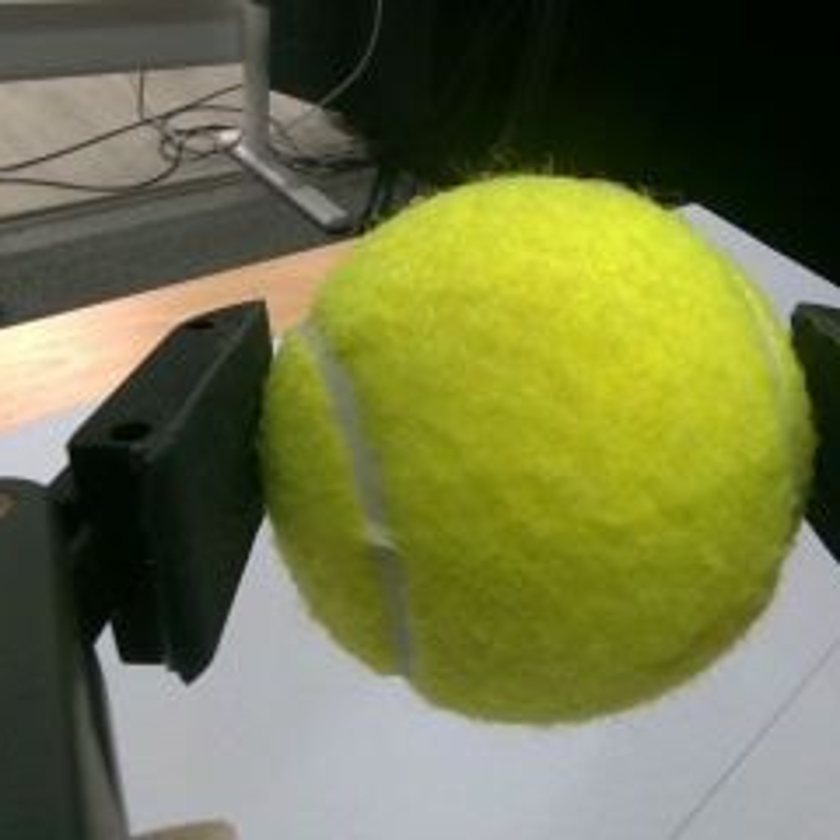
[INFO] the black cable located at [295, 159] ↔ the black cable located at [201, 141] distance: 264 millimeters
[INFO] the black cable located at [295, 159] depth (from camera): 2134 millimeters
